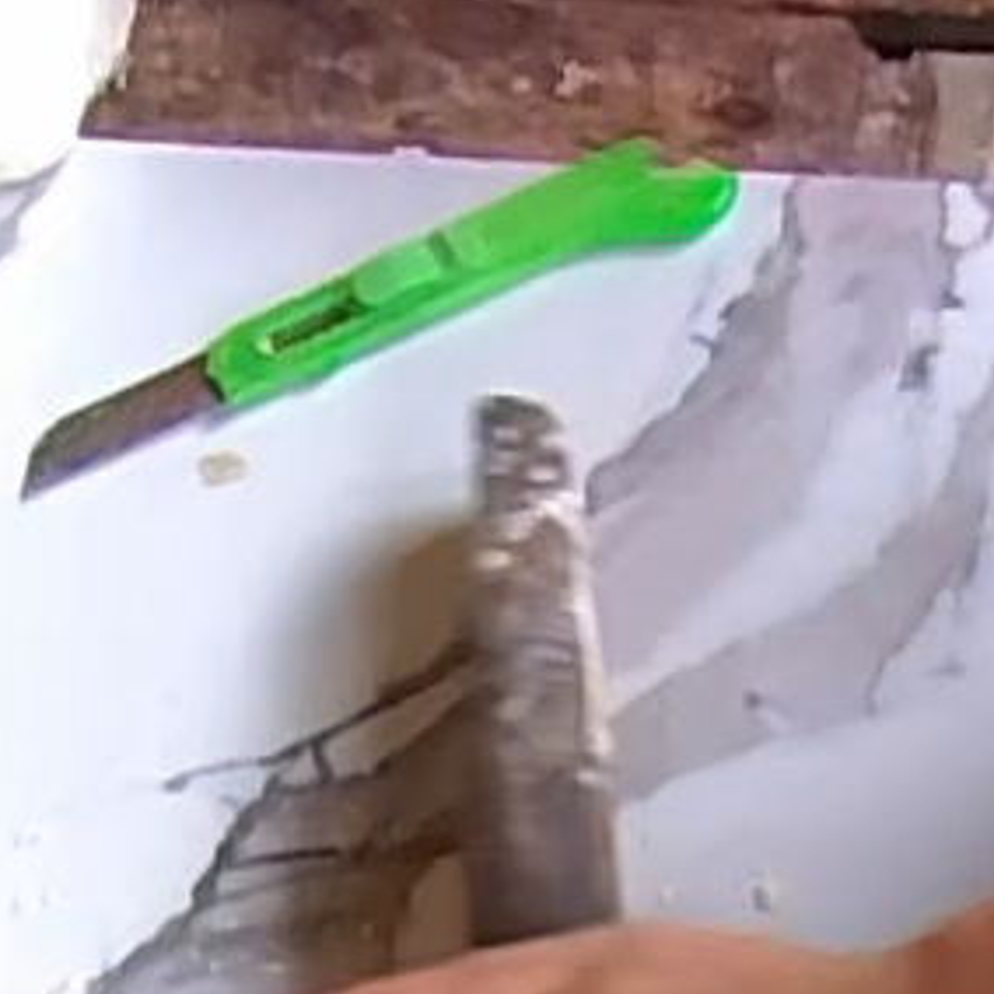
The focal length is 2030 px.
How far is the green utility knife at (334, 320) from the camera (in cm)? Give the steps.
Edge pixels: (42, 436), (733, 172)
Actual size parallel to the image plane ≈ 19.2 cm
Apparent size = √((733 - 42)² + (436 - 172)²) = 740 px
Distance from the camera = focal length · actual size / apparent size = 2030 · 19.2 / 740 = 52.7 cm
